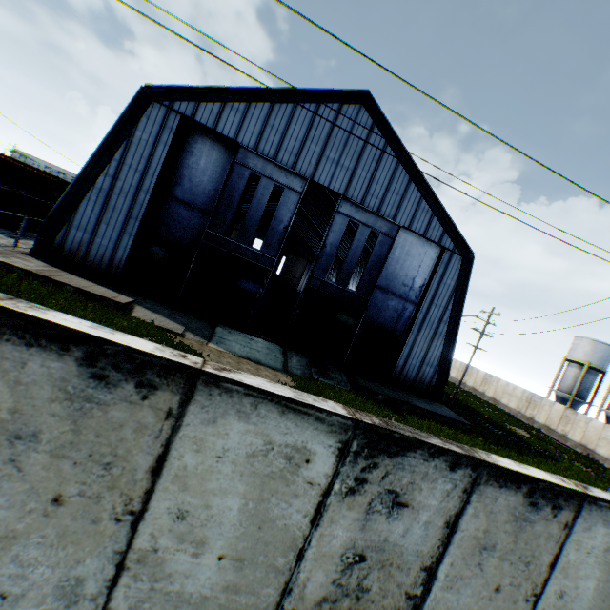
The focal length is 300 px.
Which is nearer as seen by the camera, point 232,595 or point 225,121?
point 232,595

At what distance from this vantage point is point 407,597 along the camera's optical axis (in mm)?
2596

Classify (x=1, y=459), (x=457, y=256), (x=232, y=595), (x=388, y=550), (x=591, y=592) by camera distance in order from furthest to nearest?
(x=457, y=256) → (x=591, y=592) → (x=388, y=550) → (x=232, y=595) → (x=1, y=459)

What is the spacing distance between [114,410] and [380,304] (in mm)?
20420

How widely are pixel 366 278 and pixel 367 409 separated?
8900 mm

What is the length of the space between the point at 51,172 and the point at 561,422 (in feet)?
362

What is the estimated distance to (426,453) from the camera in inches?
96.7

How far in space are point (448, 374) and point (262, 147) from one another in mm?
20200

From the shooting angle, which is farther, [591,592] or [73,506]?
[591,592]

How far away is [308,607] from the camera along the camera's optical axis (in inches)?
95.1

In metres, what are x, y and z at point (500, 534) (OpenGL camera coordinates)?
(1.74, -2.04, -2.71)

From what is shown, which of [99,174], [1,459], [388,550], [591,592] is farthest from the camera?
[99,174]

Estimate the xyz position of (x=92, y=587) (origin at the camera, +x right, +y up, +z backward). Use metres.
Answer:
(-1.44, -1.91, -2.06)

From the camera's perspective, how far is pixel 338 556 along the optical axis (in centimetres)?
241

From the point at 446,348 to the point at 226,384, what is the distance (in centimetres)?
2363

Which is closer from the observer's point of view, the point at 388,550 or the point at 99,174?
the point at 388,550

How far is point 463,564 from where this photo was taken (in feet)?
8.77

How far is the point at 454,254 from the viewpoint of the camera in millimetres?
21953

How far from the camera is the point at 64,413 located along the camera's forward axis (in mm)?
1899

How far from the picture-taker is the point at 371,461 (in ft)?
7.77

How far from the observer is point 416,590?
2.61 metres

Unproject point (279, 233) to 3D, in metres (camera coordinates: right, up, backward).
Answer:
(-1.59, 4.53, -19.22)

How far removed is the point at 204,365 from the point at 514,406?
1816 inches
